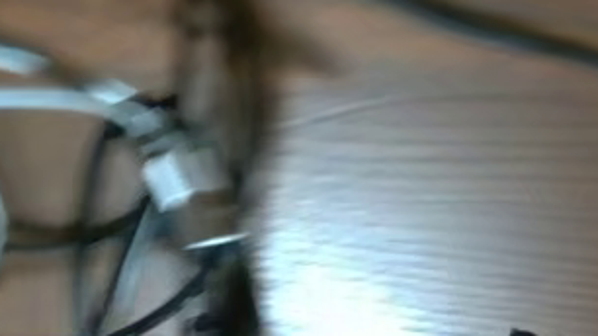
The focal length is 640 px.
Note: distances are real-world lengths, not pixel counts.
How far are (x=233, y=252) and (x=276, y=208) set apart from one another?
0.077 feet

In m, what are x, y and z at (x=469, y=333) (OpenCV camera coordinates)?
(0.053, 0.052, 0.201)

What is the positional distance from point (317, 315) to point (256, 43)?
91mm

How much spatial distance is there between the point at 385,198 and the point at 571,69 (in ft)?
0.201

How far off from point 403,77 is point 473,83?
0.062 ft

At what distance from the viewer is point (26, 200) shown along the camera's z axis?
228 millimetres

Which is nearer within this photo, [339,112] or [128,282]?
[339,112]

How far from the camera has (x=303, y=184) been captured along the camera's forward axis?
0.199 meters

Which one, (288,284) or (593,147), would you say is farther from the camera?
(288,284)

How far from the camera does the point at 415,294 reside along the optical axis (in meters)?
0.201

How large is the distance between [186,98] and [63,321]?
0.357 feet

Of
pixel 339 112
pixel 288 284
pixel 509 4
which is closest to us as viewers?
pixel 509 4

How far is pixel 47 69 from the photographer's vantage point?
0.208m

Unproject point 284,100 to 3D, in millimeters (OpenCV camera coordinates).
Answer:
(-5, -20, 192)

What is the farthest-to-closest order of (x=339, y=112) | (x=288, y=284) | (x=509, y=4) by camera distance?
(x=288, y=284) > (x=339, y=112) > (x=509, y=4)

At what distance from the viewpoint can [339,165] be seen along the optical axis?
194 millimetres

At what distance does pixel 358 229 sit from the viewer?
0.199 metres

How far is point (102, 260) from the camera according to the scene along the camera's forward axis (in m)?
0.228

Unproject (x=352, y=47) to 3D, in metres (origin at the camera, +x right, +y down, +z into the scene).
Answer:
(0.015, -0.034, 0.182)

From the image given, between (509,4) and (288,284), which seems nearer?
(509,4)

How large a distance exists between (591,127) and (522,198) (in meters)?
0.026

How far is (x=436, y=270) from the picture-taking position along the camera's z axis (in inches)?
7.75

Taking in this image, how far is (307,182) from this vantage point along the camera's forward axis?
19.8cm
